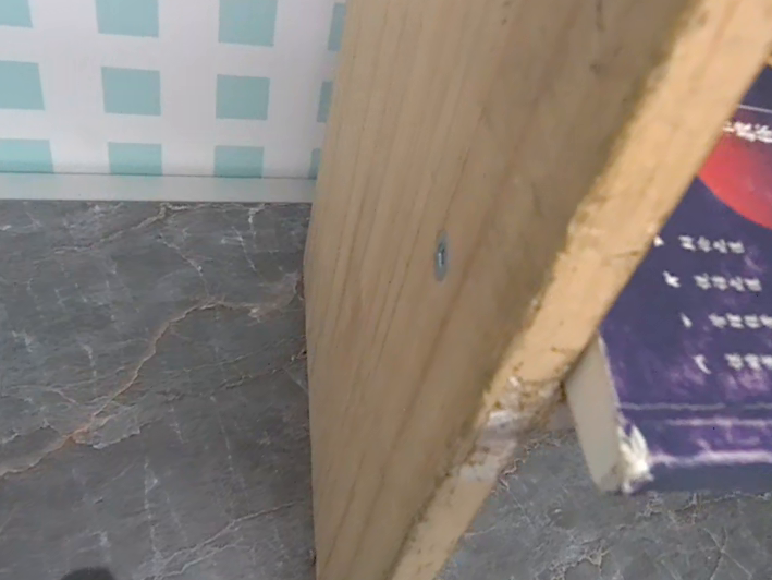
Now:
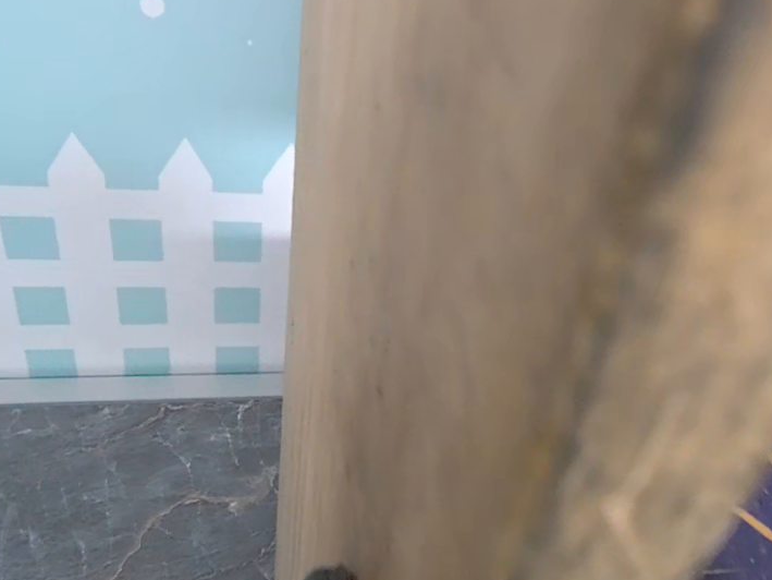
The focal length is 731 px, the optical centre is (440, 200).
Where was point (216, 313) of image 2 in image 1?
[218, 106]
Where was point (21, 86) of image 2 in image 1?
out of view
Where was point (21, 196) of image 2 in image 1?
out of view
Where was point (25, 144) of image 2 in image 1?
out of view
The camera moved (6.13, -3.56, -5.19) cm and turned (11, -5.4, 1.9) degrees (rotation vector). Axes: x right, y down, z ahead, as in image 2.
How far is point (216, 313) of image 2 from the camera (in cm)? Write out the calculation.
Same point in image 1: (218, 106)
Lens distortion: small
Without the rotation = (218, 106) rotated by (-11, 5.4, -1.9) degrees = (292, 254)
Parallax in x = 292 - 216 = 76 px
Pixels from centre = 292 - 440 = -148 px
Depth = (focal length * move right - pixels from centre * move ahead) / parallax = (731 * 6.13 - (-148) * (-5.19)) / 76 = (4481.03 - 768.12) / 76 = 3712.91 / 76 = 48.9 cm
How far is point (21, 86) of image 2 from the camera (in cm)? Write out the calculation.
Same point in image 1: out of view, so can't triangulate
Depth by eye ≈ 38.9 cm
